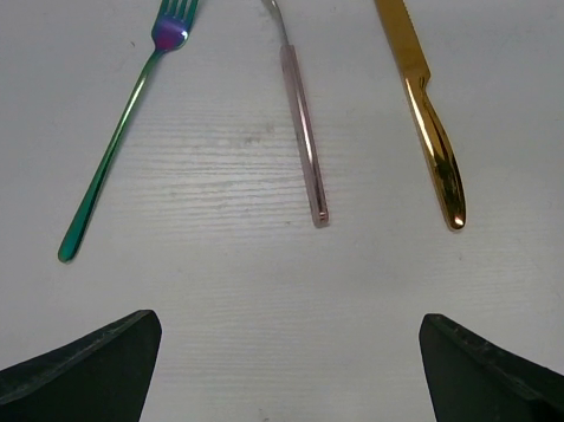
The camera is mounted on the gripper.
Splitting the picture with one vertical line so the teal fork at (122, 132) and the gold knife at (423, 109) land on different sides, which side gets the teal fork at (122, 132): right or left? Left
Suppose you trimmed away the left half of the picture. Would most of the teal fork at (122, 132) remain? No
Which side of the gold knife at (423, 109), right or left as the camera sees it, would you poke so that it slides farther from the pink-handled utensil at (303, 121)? Left
